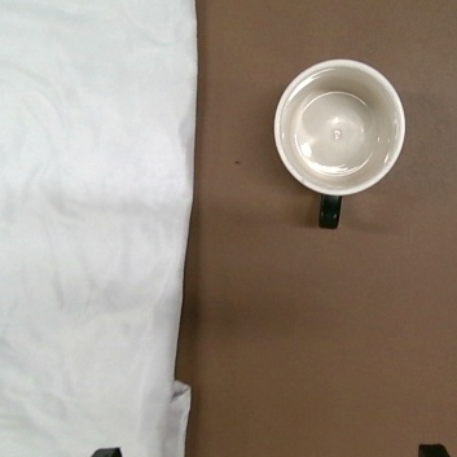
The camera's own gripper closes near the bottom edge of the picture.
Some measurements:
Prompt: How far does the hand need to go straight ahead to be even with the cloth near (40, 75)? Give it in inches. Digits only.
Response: 12.1

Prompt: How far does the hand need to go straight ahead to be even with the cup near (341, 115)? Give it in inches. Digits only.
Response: 11.4

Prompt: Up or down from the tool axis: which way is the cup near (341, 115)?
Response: up

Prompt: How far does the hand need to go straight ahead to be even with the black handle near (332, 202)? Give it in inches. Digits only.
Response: 10.4

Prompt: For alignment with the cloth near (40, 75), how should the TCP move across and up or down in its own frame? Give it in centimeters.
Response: left: 22.2, up: 20.2

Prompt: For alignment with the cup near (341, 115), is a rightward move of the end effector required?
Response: yes

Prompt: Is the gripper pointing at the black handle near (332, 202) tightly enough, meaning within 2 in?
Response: no

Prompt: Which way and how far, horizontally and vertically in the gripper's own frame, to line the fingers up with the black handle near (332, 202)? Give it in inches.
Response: right: 1.4, up: 3.5

